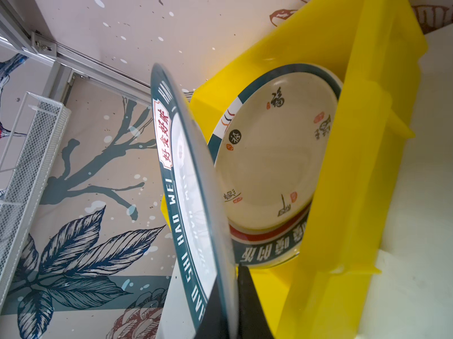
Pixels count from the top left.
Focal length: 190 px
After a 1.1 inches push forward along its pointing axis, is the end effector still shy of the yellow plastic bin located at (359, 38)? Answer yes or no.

yes

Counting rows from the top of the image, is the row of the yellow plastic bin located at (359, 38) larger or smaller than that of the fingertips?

smaller

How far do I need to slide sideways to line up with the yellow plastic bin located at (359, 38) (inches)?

right 2.7

